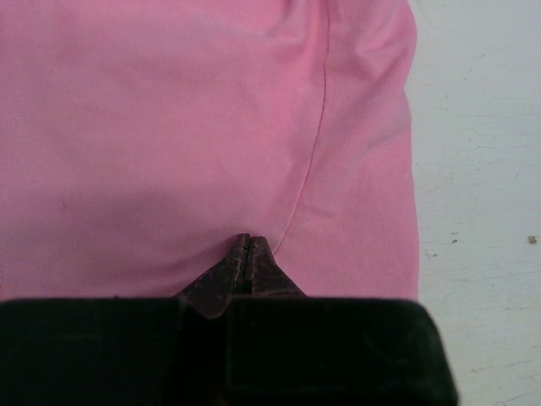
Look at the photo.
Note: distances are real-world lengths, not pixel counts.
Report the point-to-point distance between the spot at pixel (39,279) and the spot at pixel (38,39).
~10.1 centimetres
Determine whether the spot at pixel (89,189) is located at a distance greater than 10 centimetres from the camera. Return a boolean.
true
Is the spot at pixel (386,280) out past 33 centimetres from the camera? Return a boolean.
false
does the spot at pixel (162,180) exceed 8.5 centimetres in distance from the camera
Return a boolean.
true
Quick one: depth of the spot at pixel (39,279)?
~13.2 centimetres
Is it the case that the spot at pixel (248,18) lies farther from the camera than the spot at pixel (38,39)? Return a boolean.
true
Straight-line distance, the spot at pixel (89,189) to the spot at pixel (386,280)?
~14.1 centimetres
